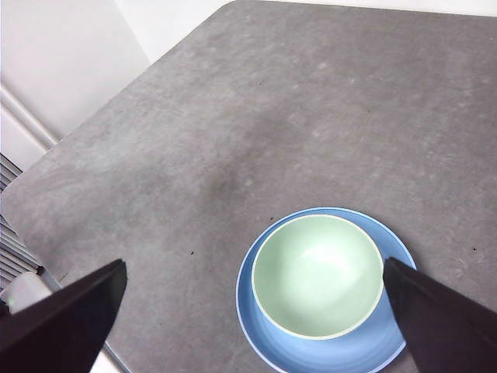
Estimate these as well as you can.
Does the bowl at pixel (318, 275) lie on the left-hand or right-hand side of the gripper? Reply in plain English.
Horizontally, the bowl at pixel (318, 275) is offset from the gripper to the right.
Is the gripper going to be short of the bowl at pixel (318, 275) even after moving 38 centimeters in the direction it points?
No
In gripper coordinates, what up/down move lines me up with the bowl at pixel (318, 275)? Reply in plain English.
In the end effector's frame, the vertical correction needed to align with the bowl at pixel (318, 275) is 17.6 centimeters down.
